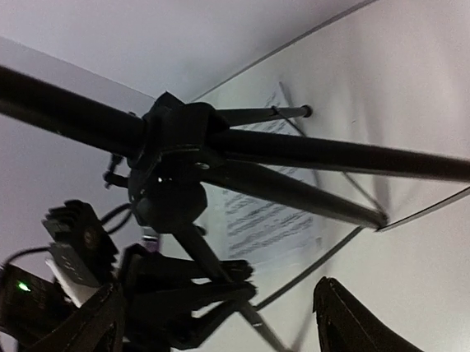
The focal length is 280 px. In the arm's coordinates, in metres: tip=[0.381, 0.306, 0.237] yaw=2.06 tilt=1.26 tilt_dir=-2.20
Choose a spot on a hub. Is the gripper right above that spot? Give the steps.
Hub: pixel (173, 142)
Spot straight below the gripper: (414, 282)
Gap right in the picture ≈ 0.007 m (measured parallel to the ground, though from here the point appears left of the landing spot)
Gap up in the picture ≈ 0.054 m
Picture right, in the arm's axes = (cos(yaw), sin(yaw)) = (cos(2.06), sin(2.06)) = (-0.470, 0.883)
Picture up, in the arm's axes = (-sin(yaw), cos(yaw)) = (-0.883, -0.470)
Move = gap right × picture right + gap up × picture up = 0.007 × (-0.470, 0.883) + 0.054 × (-0.883, -0.470) = (-0.051, -0.019) m
Target = tip + move = (0.381, 0.306) + (-0.051, -0.019) = (0.330, 0.287) m
Distance to move = √((-0.051)² + (-0.019)²) = 0.054 m
Lined up (within 0.02 m)? 0.054 ≥ 0.02, so no
